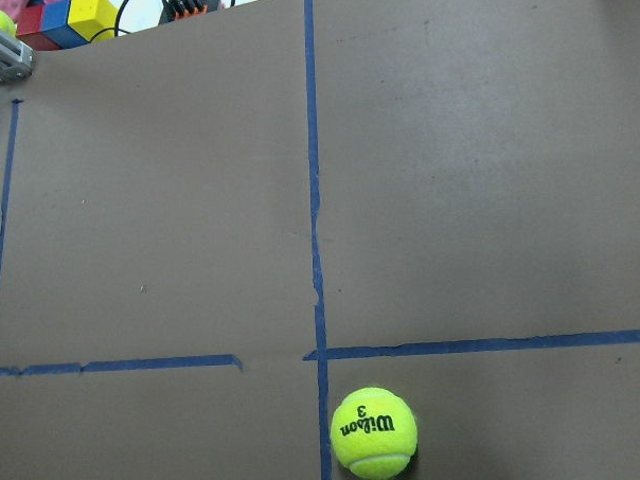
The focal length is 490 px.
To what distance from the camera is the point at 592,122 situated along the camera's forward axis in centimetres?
43.8

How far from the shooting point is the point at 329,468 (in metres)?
0.439

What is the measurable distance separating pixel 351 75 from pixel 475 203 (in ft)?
0.626

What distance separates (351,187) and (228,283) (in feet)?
0.528

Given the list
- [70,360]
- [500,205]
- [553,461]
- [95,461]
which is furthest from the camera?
[70,360]

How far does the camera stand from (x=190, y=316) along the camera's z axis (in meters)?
0.511

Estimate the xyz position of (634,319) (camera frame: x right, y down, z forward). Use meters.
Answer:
(0.255, 0.065, 0.396)

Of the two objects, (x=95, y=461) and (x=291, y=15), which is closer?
(x=95, y=461)

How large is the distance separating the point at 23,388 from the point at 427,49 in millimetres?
576

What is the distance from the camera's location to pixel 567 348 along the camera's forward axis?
406 millimetres

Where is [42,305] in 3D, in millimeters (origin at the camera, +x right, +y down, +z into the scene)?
(-323, 77, 568)

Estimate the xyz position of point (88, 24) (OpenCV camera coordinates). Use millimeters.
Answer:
(-353, -328, 743)

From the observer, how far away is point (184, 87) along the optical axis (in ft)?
1.900

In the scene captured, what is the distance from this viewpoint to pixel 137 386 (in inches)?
20.09

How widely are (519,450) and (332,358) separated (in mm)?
174

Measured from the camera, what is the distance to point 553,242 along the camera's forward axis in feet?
1.398

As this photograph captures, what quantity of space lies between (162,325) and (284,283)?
0.467 ft

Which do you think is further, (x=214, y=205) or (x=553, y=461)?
(x=214, y=205)

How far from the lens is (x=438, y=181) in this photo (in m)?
0.467

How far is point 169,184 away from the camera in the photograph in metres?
0.555

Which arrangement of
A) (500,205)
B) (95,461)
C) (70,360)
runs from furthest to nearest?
1. (70,360)
2. (95,461)
3. (500,205)

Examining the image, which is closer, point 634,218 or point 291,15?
point 634,218

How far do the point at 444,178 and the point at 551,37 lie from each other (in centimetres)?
16.9
